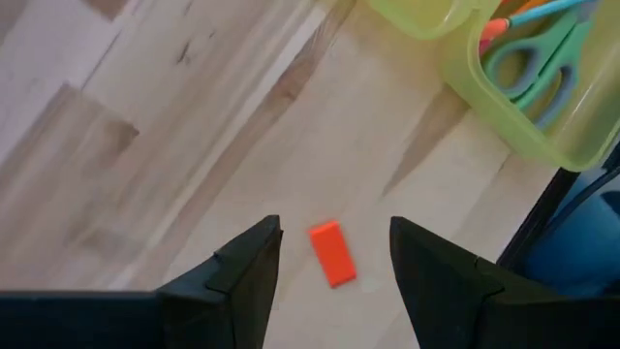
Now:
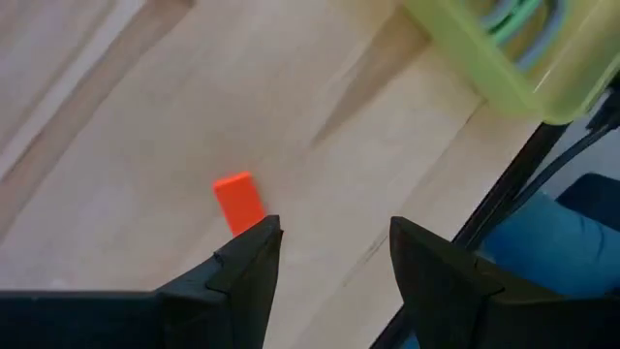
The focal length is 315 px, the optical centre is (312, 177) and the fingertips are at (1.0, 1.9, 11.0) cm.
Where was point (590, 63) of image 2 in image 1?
[599, 119]
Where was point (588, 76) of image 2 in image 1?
[598, 130]
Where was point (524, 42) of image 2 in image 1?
[542, 106]
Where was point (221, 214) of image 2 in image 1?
[314, 255]
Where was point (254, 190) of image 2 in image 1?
[341, 236]
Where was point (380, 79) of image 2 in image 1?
[432, 140]
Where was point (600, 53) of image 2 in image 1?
[605, 111]
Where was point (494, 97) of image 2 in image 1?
[520, 149]
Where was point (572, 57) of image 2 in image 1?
[582, 113]
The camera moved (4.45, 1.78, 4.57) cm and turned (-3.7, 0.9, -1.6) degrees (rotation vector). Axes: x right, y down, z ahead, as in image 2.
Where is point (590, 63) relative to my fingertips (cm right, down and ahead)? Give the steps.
Match in image 1: (599, 119)
Lens distortion: small
With the camera's turn undone = (599, 119) rotated by (3.7, -0.9, 1.6) degrees = (596, 107)
Parallax in y = 107 - 63 = 44 px
Pixels from centre = 107 - 177 = -70 px
Depth = (focal length · move down - pixels from centre · move ahead) / parallax = (315 · 1.78 - (-70) · 4.57) / 44 = (560.7 - (-319.9)) / 44 = 880.6 / 44 = 20.0 cm
Right of the camera ≈ 17.9 cm
Down from the camera ≈ -7.3 cm
Offset = (right, down, depth) - fingertips = (17.9, -7.3, 20.0) - (1.0, 1.9, 11.0) = (16.9, -9.2, 9.0) cm
If I closed now, would that point be between the fingertips? no
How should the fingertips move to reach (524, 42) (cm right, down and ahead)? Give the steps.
Match in image 1: (542, 106)
Lens distortion: small
With the camera's turn undone = (542, 106) rotated by (3.7, -0.9, 1.6) degrees = (540, 92)
Parallax in y = 92 - 42 = 50 px
Pixels from centre = 92 - 177 = -85 px
Depth = (focal length · move down - pixels from centre · move ahead) / parallax = (315 · 1.78 - (-85) · 4.57) / 50 = (560.7 - (-388.45)) / 50 = 949.15 / 50 = 19.0 cm
Right of the camera ≈ 13.0 cm
Down from the camera ≈ -8.3 cm
Offset = (right, down, depth) - fingertips = (13.0, -8.3, 19.0) - (1.0, 1.9, 11.0) = (12.0, -10.2, 8.0) cm
If I closed now, would that point be between the fingertips? no
